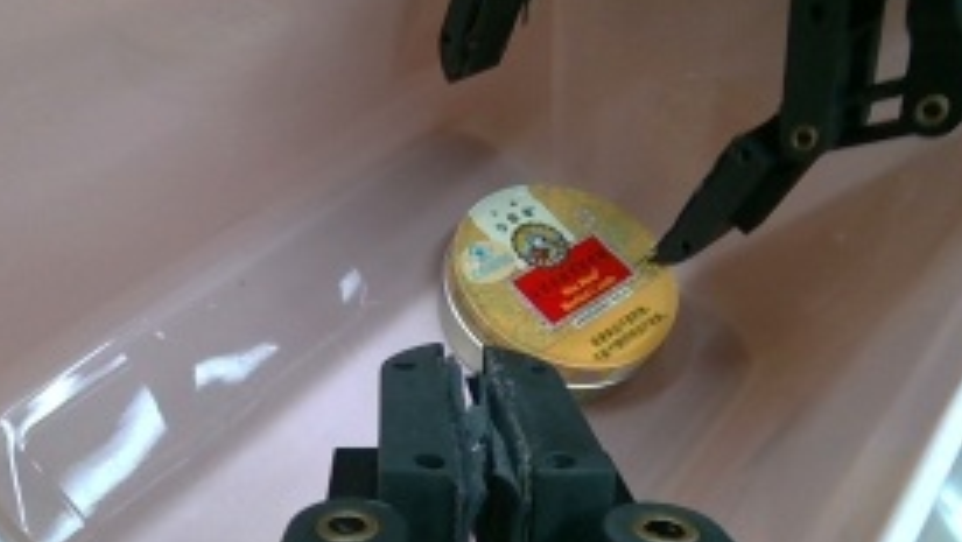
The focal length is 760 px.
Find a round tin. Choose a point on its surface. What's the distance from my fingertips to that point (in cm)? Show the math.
Where the fingertips would meet: pixel (463, 424), depth ≈ 11.4 cm
Round tin: pixel (561, 295), depth ≈ 22.0 cm
Forward = object depth - fingertip depth = 22.0 - 11.4 = 10.6 cm
Right of the fingertips ≈ 3.8 cm
Down from the fingertips ≈ -3.0 cm
Straight-line distance = √(forward² + right² + down²) = √(10.6² + 3.8² + (-3.0)²) = 11.7 cm
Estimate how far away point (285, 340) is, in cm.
22.9
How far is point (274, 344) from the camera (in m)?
0.228
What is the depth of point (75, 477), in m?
0.198
